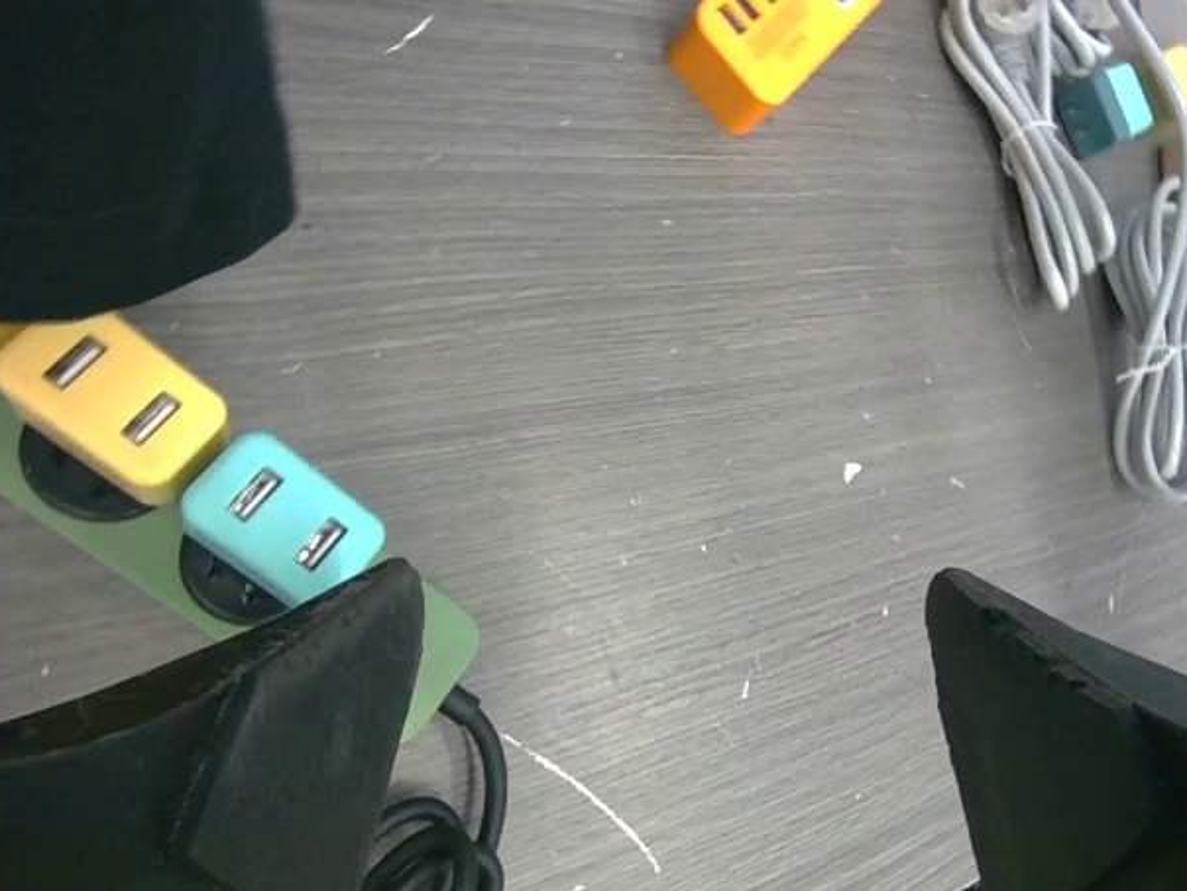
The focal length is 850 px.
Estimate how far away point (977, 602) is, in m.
0.121
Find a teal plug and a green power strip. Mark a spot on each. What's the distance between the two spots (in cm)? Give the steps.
Teal plug: pixel (282, 520), depth: about 18.8 cm
Green power strip: pixel (447, 652), depth: about 24.9 cm
Difference across the image: about 4.6 cm
Depth difference = 24.9 - 18.8 = 6.1 cm
Total distance = sqrt(difference across the image^2 + depth difference^2) = sqrt(4.6^2 + 6.1^2) = 7.6 cm
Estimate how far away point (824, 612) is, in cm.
35.4
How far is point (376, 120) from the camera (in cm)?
28.7
